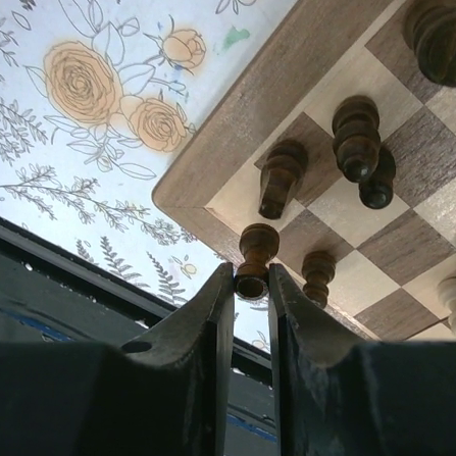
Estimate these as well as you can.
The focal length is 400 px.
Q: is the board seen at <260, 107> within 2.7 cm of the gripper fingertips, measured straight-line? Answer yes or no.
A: No
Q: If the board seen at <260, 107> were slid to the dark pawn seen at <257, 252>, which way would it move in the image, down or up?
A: Down
